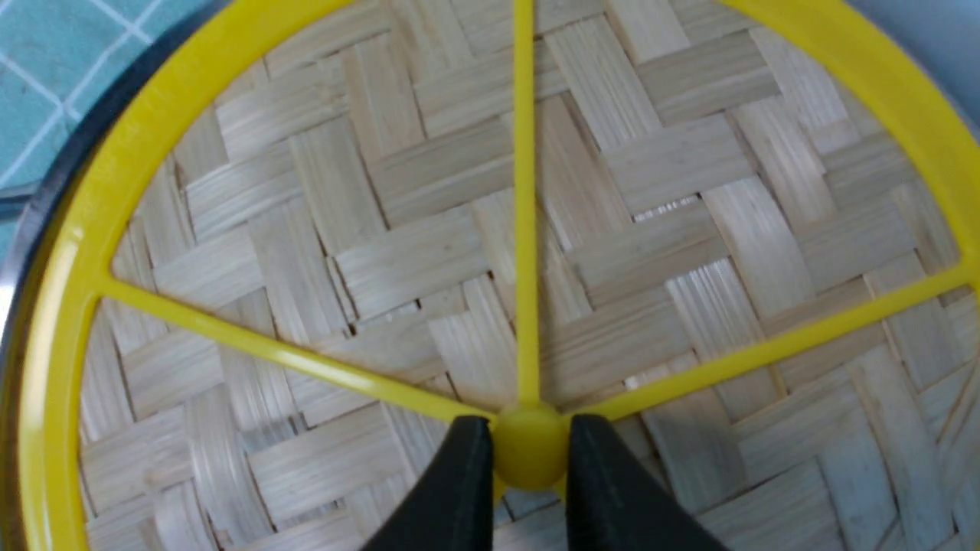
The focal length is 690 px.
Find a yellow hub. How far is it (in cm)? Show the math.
Pixel: (532, 427)
Edge pixels: (529, 406), (532, 489)
Apparent span = √((532 - 529)² + (489 - 406)²) = 83 px
Physical span ≈ 1.4 cm
Distance from the camera = focal length × physical span / apparent span = 690 × 1.4 / 83 = 11.6 cm
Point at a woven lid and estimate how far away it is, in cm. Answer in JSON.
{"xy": [739, 211], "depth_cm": 12.9}
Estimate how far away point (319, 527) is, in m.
0.129
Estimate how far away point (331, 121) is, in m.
0.138
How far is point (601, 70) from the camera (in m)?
0.137
